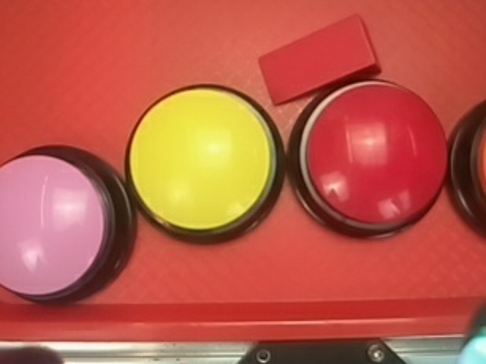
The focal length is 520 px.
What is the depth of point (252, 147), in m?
0.266
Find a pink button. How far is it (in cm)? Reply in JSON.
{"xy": [43, 223], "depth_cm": 25.5}
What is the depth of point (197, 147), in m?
0.262
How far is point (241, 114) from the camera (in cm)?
26.6
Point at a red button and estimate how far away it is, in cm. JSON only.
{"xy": [374, 152], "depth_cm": 26.5}
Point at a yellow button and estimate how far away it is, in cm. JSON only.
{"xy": [203, 162], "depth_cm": 26.2}
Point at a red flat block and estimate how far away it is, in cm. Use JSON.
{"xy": [318, 60], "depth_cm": 29.0}
